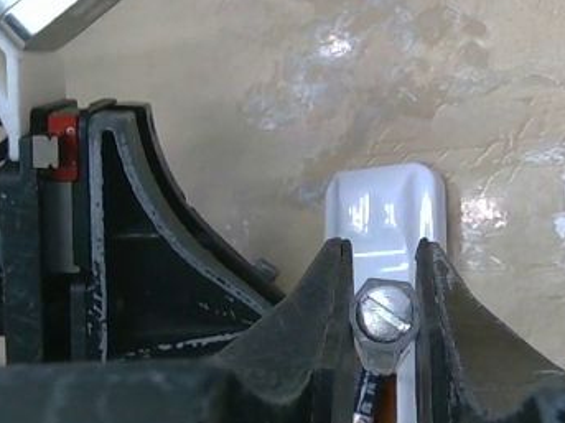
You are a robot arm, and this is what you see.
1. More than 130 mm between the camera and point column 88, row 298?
Yes
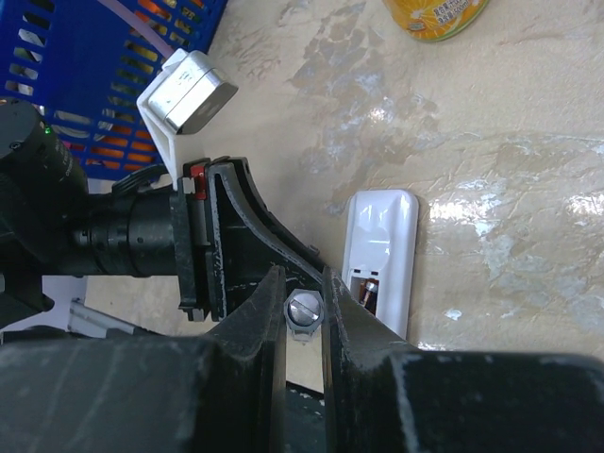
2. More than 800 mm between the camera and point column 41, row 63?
No
